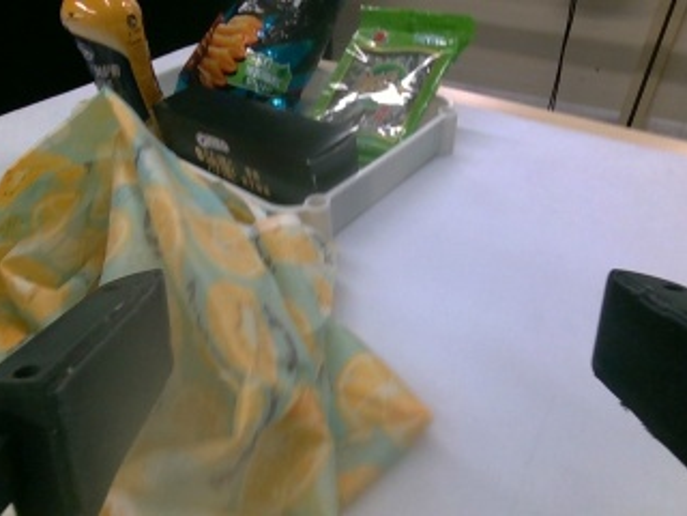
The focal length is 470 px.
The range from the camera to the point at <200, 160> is 389 millimeters.
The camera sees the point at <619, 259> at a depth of 292 millimeters.
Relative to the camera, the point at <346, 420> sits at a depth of 210 millimeters.
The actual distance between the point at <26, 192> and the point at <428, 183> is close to 267 millimeters.
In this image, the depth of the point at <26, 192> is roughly 237 millimeters.
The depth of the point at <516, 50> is 1447 millimeters.
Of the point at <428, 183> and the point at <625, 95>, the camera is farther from the point at <625, 95>.
